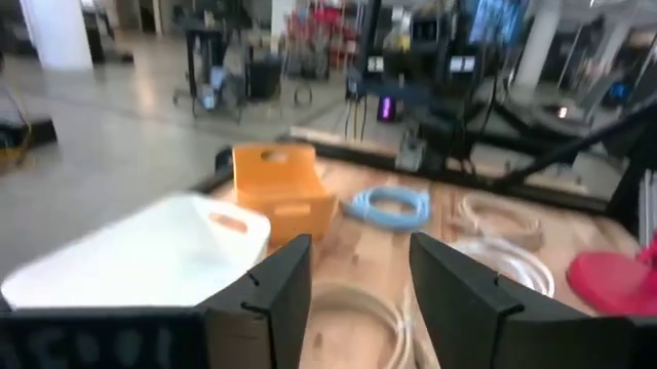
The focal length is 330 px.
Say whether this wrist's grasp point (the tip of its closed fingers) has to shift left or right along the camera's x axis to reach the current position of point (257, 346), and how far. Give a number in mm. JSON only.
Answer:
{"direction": "left", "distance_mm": 22}

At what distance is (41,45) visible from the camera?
383.6cm

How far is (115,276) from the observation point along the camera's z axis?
1.099 feet

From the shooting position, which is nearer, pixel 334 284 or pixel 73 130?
pixel 334 284

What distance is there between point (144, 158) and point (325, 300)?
2.517 m

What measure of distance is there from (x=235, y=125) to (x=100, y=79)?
228.2 centimetres

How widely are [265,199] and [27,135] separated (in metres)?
3.014

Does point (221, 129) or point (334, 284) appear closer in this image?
point (334, 284)

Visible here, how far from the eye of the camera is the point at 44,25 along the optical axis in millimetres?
3773

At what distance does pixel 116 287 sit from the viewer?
1.090 ft

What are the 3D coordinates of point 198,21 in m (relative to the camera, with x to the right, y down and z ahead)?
(-1.345, -1.692, 3.333)

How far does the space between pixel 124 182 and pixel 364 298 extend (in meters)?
2.256

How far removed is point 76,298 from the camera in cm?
30.0

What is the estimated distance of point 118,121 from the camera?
302.3 cm

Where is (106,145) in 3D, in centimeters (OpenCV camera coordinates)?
(-178.2, -34.0, 260.2)

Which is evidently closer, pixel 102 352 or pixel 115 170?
pixel 102 352

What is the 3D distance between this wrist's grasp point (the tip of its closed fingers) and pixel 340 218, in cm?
42.9

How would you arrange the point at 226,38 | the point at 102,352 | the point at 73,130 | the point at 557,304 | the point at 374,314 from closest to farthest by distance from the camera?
1. the point at 102,352
2. the point at 557,304
3. the point at 374,314
4. the point at 73,130
5. the point at 226,38

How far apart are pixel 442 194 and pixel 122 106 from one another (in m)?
3.676

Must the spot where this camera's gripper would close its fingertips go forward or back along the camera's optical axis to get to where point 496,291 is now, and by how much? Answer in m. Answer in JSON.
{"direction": "back", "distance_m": 0.044}

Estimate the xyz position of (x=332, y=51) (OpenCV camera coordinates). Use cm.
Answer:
(0.7, -175.4, 426.0)

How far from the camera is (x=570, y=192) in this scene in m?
0.740

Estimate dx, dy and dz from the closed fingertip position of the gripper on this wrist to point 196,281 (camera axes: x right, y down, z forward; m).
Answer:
(-0.160, 0.085, 0.259)

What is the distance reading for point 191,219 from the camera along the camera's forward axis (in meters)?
0.412

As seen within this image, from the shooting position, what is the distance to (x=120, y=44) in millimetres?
5162

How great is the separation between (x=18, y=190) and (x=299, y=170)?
2.313 m

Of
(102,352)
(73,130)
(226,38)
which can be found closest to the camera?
(102,352)
